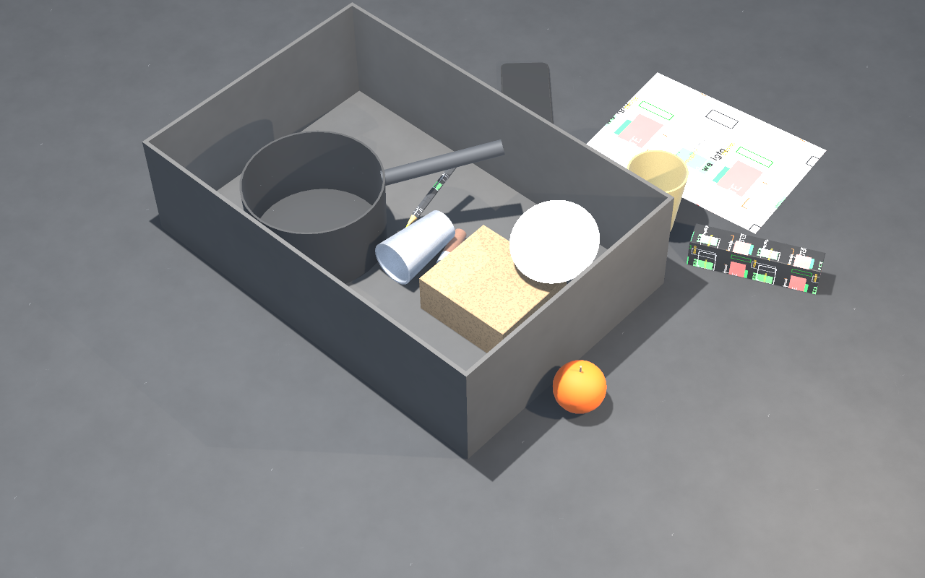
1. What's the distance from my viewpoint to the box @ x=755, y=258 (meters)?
The box @ x=755, y=258 sits about 2.17 meters away.
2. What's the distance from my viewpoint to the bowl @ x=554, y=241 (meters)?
The bowl @ x=554, y=241 sits about 2.14 meters away.
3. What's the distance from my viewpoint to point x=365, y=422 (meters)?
Point x=365, y=422 sits about 2.05 meters away.
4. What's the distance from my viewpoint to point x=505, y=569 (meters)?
Point x=505, y=569 sits about 1.90 meters away.
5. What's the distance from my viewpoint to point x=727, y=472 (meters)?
Point x=727, y=472 sits about 1.99 meters away.
